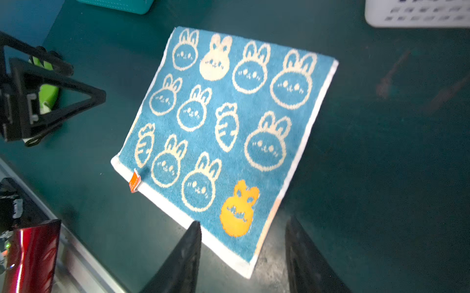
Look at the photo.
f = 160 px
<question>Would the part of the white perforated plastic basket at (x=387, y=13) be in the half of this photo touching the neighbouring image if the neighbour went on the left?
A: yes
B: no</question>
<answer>B</answer>
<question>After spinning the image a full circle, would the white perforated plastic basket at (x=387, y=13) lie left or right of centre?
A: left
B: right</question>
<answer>B</answer>
